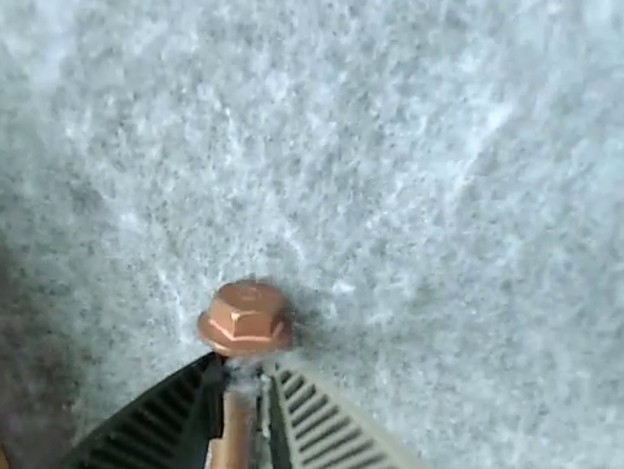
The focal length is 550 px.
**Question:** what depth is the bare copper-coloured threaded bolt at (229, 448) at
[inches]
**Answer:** 5.1 inches

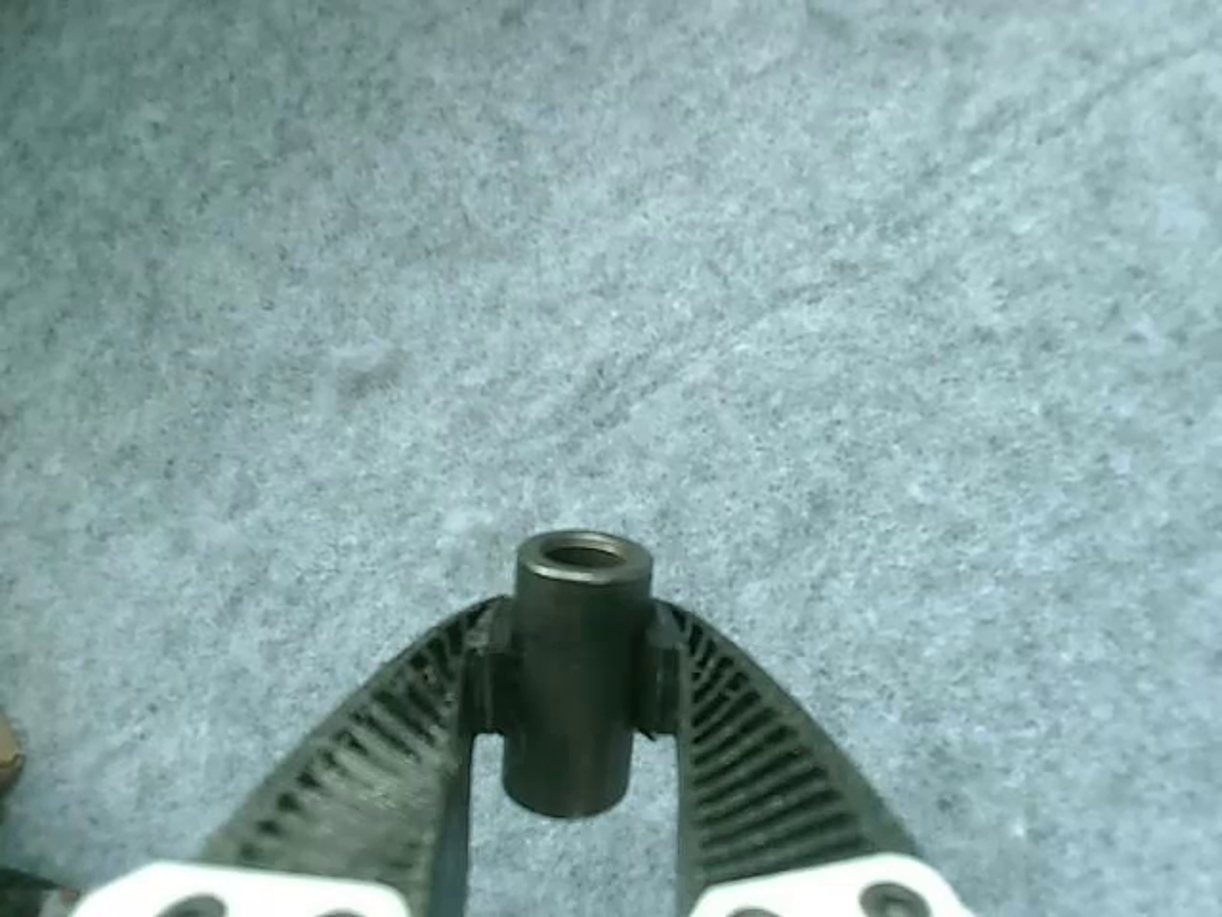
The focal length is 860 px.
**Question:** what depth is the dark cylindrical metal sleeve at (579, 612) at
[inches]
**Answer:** 4.3 inches

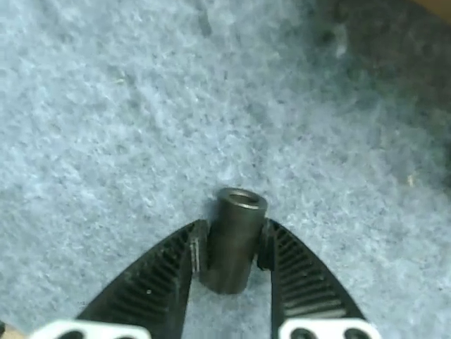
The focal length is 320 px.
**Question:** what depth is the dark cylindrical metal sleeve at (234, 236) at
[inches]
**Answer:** 4.2 inches

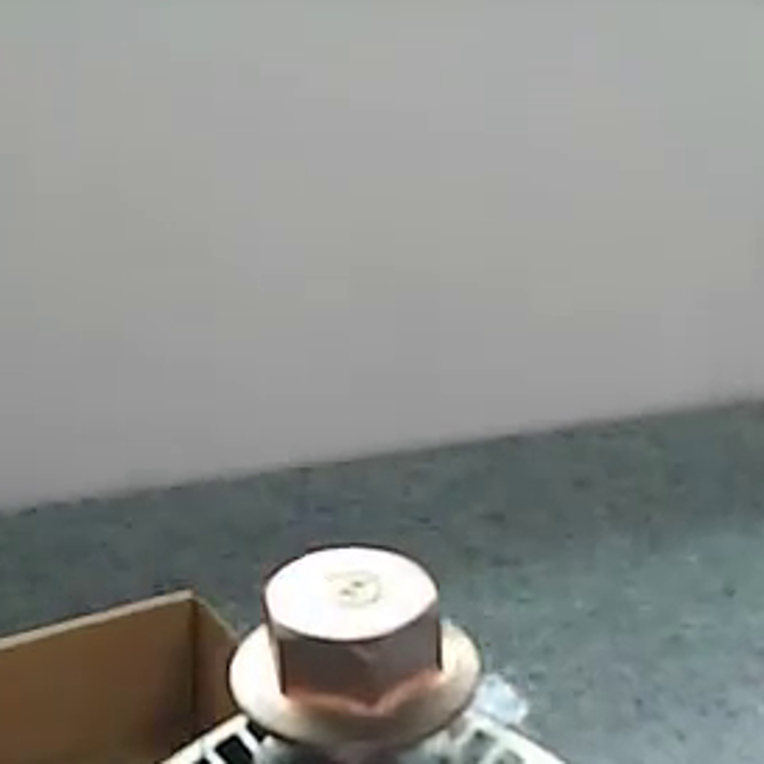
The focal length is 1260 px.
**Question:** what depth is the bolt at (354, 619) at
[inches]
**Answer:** 4.5 inches

